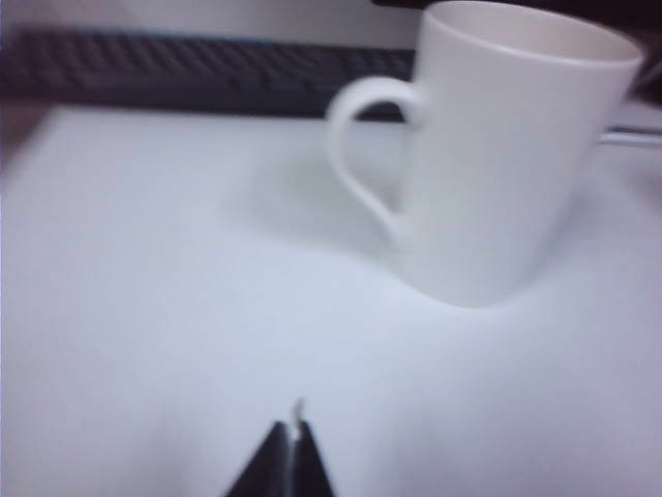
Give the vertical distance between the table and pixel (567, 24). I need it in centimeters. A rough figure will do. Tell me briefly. It's 12 cm up.
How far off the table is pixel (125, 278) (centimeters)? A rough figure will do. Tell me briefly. It's 0 cm up.
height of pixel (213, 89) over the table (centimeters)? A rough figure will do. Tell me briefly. Its height is 2 cm.
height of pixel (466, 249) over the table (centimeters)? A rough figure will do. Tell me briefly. Its height is 4 cm.
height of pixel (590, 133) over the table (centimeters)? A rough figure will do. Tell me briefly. It's 10 cm up.
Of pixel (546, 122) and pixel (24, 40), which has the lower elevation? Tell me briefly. It's pixel (24, 40).
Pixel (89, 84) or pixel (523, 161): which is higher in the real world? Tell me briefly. Pixel (523, 161) is higher.
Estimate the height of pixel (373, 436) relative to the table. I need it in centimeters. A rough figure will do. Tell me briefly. It's 0 cm up.
